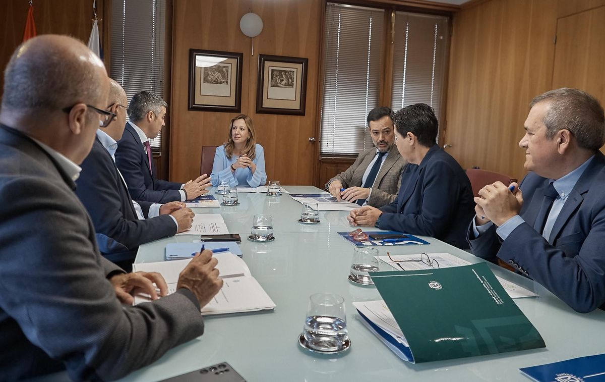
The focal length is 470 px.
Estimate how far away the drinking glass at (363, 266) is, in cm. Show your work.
Opposite edges: (363, 246), (364, 285)
Physical size ≈ 11.9 cm
Size in pixels = √((364 - 363)² + (285 - 246)²) = 39 px
Distance from the camera = focal length · physical size / size in pixels = 470 · 11.9 / 39 = 143.4 cm
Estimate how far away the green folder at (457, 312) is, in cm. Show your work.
Opposite edges: (371, 274), (544, 347)
Physical size ≈ 40.6 cm
Size in pixels = √((544 - 371)² + (347 - 274)²) = 188 px
Distance from the camera = focal length · physical size / size in pixels = 470 · 40.6 / 188 = 101.5 cm
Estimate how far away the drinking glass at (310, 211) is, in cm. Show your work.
Opposite edges: (309, 202), (309, 223)
Physical size ≈ 10.6 cm
Size in pixels = 223 - 202 = 21 px
Distance from the camera = focal length · physical size / size in pixels = 470 · 10.6 / 21 = 237.2 cm
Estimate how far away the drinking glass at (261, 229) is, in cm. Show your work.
Opposite edges: (261, 214), (261, 241)
Physical size ≈ 11.6 cm
Size in pixels = 241 - 214 = 27 px
Distance from the camera = focal length · physical size / size in pixels = 470 · 11.6 / 27 = 201.9 cm
